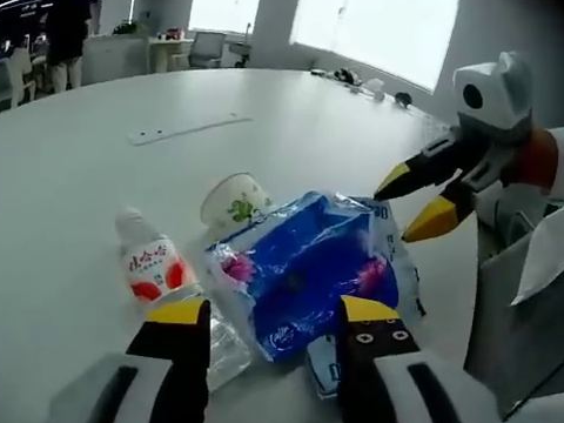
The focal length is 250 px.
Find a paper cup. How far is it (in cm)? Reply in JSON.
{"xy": [237, 200], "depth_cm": 23.6}
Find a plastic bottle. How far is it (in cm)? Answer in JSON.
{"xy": [160, 276], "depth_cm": 15.2}
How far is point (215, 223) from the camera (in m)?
0.240
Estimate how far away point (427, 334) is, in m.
0.196
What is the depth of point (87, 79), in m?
1.057
